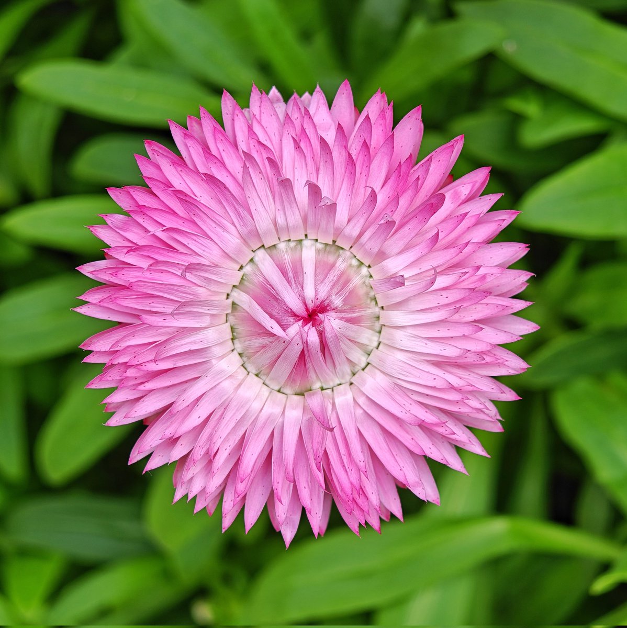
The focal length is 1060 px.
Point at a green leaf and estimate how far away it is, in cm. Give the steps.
Location: (400, 563)
Endpoints: (252, 591), (613, 544)
Span in pixels = sqrt((613 - 252)**2 + (591 - 544)**2) = 364 px
True span ~ 6.3 cm
Distance from the camera = focal length * true span / span in pixels = 1060 * 6.3 / 364 = 18.3 cm
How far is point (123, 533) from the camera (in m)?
0.208
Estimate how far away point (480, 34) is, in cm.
16.5
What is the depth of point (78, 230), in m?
0.181
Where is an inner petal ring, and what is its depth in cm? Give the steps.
Location: (304, 315)
Endpoints: (304, 239), (304, 392)
Span in pixels = 392 - 239 = 153 px
True span ~ 1.9 cm
Distance from the camera = focal length * true span / span in pixels = 1060 * 1.9 / 153 = 13.2 cm
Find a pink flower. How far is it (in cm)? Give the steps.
Location: (306, 311)
Endpoints: (268, 94), (356, 530)
Span in pixels = sqrt((356 - 268)**2 + (530 - 94)**2) = 445 px
True span ~ 5.5 cm
Distance from the camera = focal length * true span / span in pixels = 1060 * 5.5 / 445 = 13.1 cm
